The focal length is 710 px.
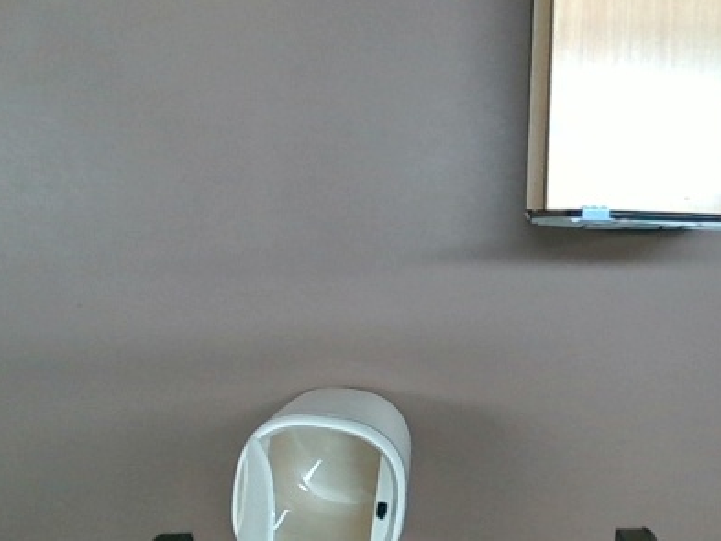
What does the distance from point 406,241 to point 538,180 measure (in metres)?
0.148

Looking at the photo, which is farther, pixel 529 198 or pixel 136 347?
pixel 136 347

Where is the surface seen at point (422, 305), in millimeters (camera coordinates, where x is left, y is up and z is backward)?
(-60, -33, -665)

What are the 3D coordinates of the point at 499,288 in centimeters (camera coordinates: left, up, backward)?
(-13.1, -1.7, -65.3)

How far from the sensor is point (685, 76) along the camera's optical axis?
1.557ft

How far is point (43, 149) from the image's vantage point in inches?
27.82

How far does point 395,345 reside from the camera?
0.671m

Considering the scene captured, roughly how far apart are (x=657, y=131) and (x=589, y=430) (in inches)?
11.96

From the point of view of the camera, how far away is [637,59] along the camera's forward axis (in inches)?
18.85

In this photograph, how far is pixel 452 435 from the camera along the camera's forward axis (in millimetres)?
669

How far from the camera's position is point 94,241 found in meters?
0.705

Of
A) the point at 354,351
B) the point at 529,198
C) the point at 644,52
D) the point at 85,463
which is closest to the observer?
the point at 644,52

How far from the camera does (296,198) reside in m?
0.675

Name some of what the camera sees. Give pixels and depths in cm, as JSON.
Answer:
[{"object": "trash can", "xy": [323, 503], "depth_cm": 67.7}]

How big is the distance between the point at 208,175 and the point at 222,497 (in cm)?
31.0

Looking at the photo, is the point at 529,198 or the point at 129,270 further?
the point at 129,270

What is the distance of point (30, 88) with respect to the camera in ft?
2.311

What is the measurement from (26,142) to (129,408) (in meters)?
0.268
